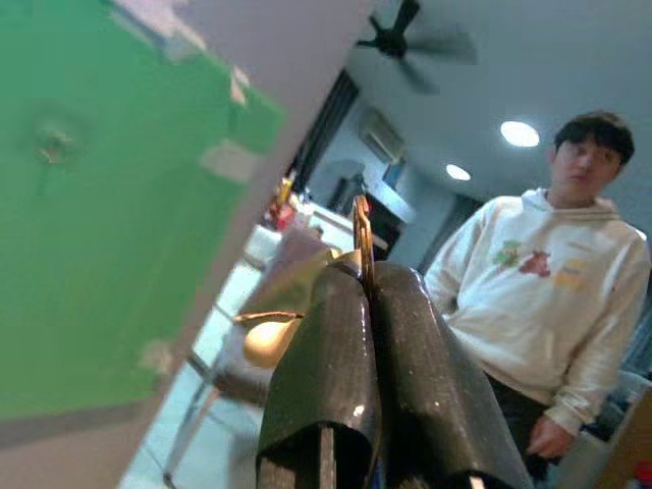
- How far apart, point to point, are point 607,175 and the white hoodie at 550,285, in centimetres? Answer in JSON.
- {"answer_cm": 30}
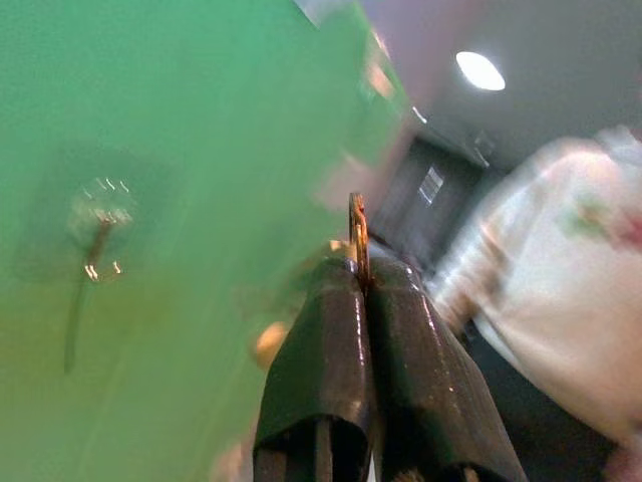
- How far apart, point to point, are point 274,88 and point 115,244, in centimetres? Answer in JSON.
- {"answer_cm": 9}
